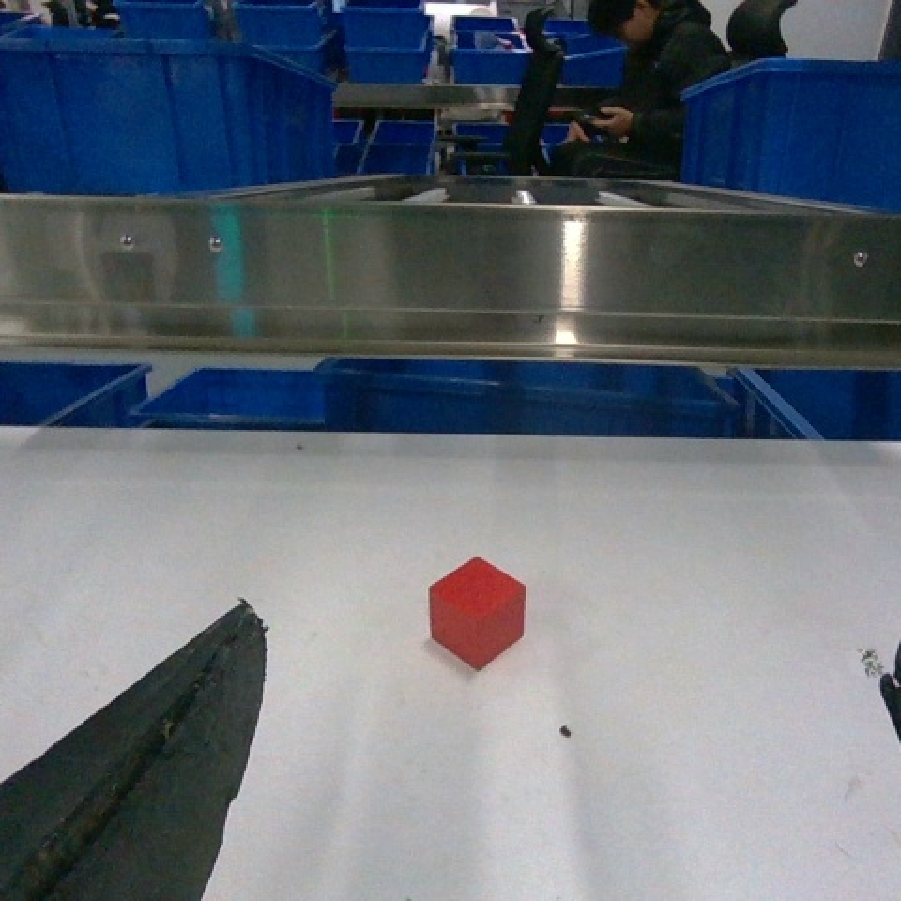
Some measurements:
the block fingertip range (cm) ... 26.6
